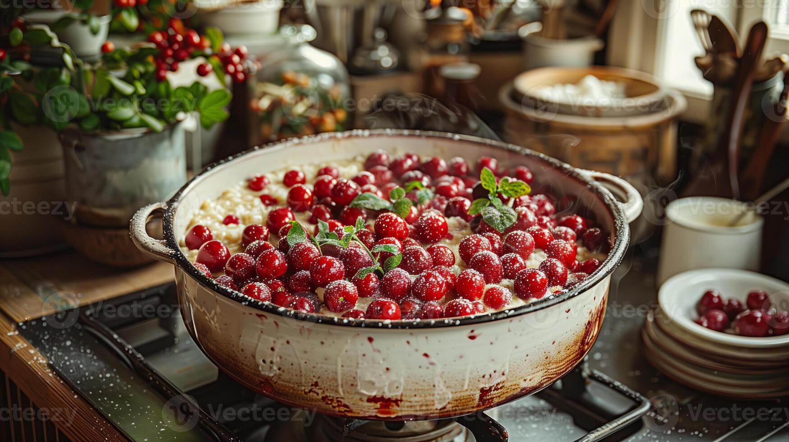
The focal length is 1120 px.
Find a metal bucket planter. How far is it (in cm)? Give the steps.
Location: (122, 171)
Edges: (67, 190), (185, 149)
Apparent size = √((185 - 67)² + (190 - 149)²) = 125 px
Actual size ≈ 10.8 cm
Distance = focal length × actual size / apparent size = 1120 × 10.8 / 125 = 96.8 cm
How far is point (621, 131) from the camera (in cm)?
108.2
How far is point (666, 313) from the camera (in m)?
0.878
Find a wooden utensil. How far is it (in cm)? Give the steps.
Location: (734, 126)
Edges: (712, 195), (760, 21)
Apparent size = √((760 - 712)² + (195 - 21)²) = 180 px
Actual size ≈ 16.7 cm
Distance = focal length × actual size / apparent size = 1120 × 16.7 / 180 = 103.9 cm
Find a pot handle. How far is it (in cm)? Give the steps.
Location: (619, 192)
Edges: (578, 169), (641, 211)
Apparent size = √((641 - 578)² + (211 - 169)²) = 76 px
Actual size ≈ 5.6 cm
Distance = focal length × actual size / apparent size = 1120 × 5.6 / 76 = 82.5 cm
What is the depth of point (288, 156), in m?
0.906
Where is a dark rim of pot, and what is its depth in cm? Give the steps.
Location: (408, 324)
Edges: (166, 239), (626, 236)
Apparent size = √((626 - 166)² + (239 - 236)²) = 460 px
Actual size ≈ 29.4 cm
Distance = focal length × actual size / apparent size = 1120 × 29.4 / 460 = 71.6 cm
